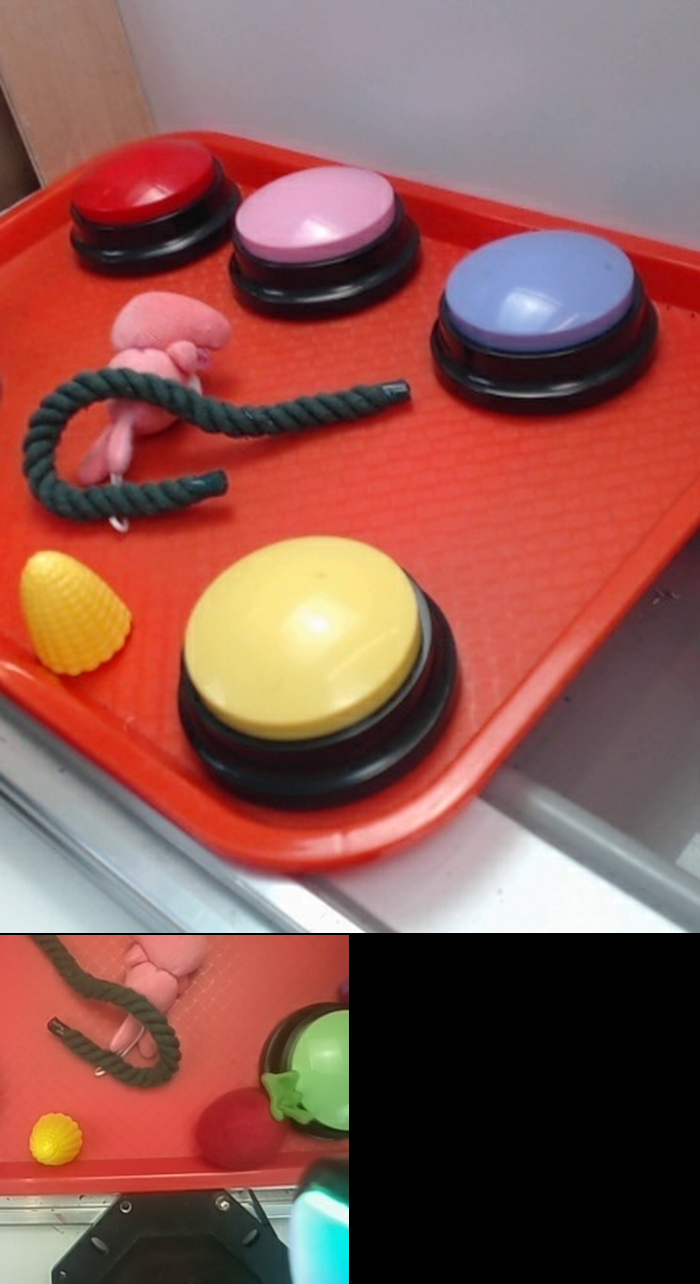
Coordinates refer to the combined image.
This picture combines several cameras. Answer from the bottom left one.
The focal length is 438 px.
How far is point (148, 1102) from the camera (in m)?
0.287
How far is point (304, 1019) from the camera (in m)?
0.271
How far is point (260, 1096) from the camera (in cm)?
26.9
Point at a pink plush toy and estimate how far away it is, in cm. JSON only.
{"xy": [165, 954], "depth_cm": 26.0}
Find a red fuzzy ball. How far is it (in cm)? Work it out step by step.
Location: (242, 1127)
Endpoints: (201, 1154), (270, 1114)
Apparent span = √((270 − 201)² + (1154 − 1114)²) = 80 px
Real span ≈ 4.9 cm
Depth = focal length × real span / apparent span = 438 × 4.9 / 80 = 26.8 cm
